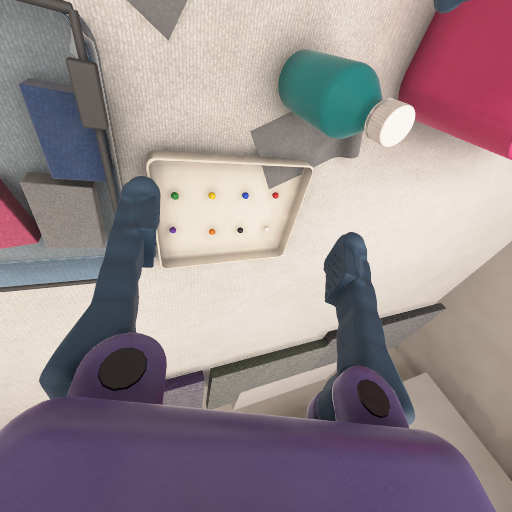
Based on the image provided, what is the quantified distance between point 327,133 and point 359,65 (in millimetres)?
51

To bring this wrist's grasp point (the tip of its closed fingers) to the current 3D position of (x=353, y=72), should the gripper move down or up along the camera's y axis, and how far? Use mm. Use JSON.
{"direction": "up", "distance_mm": 127}

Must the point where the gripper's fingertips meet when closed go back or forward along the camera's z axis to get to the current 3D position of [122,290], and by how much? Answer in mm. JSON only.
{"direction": "back", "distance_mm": 66}

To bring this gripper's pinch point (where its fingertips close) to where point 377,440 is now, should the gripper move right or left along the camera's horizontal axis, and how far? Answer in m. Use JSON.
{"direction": "right", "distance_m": 0.026}

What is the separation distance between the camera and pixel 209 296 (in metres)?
0.507

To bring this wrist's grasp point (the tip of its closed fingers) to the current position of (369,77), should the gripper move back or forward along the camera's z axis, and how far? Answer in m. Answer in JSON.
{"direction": "forward", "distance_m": 0.046}

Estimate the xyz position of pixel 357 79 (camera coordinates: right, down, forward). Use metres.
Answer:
(0.079, -0.138, 0.180)

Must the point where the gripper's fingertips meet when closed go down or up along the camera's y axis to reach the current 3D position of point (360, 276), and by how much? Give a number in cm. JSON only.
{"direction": "down", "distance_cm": 2.7}

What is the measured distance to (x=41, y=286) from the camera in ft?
0.953

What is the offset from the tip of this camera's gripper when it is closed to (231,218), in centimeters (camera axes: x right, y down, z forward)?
(-3.7, -4.4, 23.8)

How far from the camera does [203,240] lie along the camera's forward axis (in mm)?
386

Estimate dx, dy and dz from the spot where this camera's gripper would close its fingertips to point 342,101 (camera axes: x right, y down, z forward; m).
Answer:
(0.072, -0.107, 0.050)

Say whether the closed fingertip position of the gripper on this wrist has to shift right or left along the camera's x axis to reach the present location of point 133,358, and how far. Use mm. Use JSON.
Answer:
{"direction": "left", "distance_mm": 25}

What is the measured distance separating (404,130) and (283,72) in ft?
0.503

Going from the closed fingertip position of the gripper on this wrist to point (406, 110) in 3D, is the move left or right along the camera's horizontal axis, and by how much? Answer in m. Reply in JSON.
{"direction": "right", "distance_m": 0.106}

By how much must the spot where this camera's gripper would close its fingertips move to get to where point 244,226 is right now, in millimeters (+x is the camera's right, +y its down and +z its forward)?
(-17, -33, 259)

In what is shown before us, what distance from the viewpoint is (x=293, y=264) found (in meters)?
0.523

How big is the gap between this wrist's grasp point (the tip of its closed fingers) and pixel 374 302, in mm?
74

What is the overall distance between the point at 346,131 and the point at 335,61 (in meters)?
0.058

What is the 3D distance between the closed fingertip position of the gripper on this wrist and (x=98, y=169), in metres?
0.205
